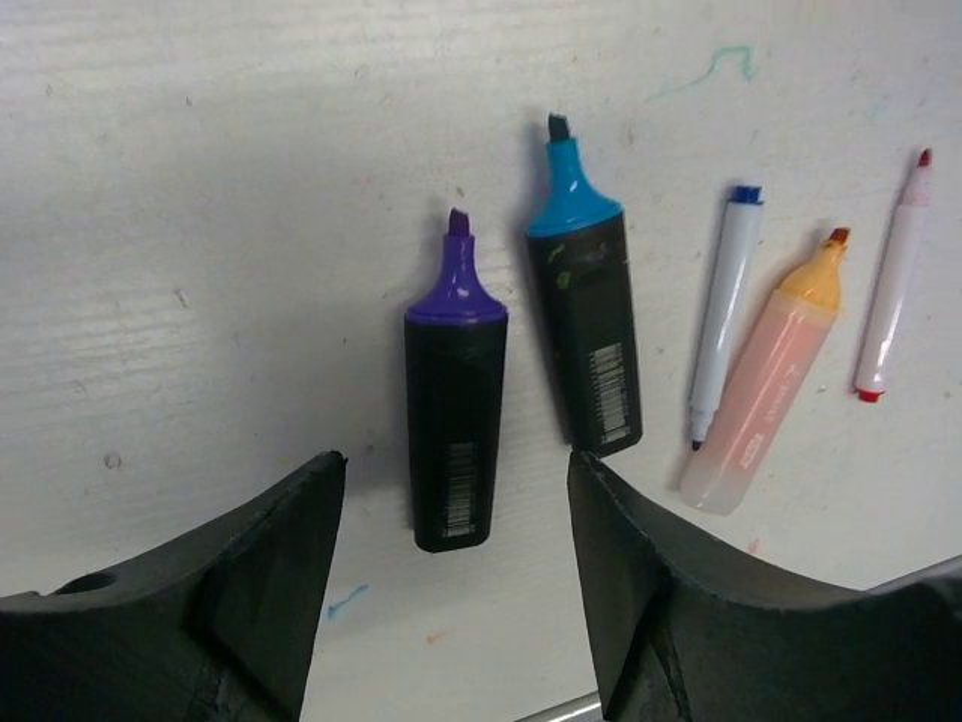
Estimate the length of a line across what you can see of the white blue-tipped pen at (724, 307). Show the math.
Actual size ≈ 8.6 cm
Edges: (696, 450), (749, 187)
Size in pixels = sqrt((749 - 696)^2 + (450 - 187)^2) = 268 px
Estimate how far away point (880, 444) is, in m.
0.24
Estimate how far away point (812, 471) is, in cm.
22.9
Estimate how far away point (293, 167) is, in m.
0.14
